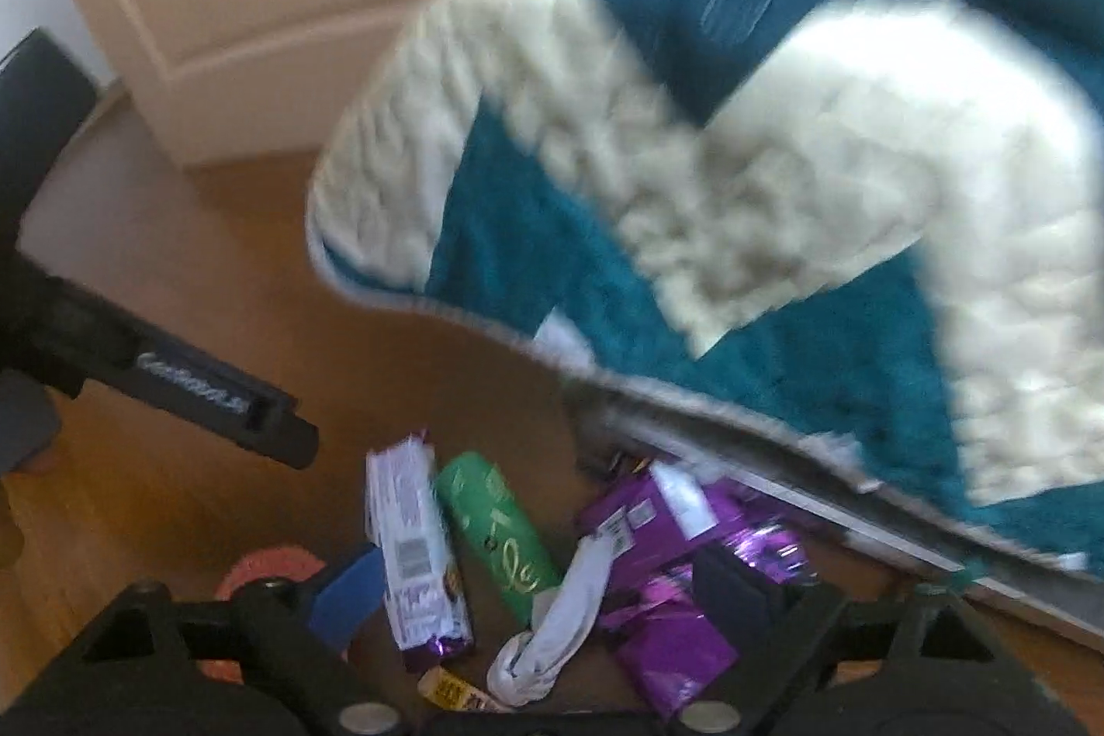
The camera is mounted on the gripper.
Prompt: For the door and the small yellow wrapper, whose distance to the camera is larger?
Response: the door

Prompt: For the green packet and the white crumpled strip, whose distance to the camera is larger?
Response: the green packet

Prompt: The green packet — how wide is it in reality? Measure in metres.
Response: ~0.047 m

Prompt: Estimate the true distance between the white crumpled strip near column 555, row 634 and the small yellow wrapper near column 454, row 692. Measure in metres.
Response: ~0.100 m

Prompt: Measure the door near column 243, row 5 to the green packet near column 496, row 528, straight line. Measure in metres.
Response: ~0.767 m

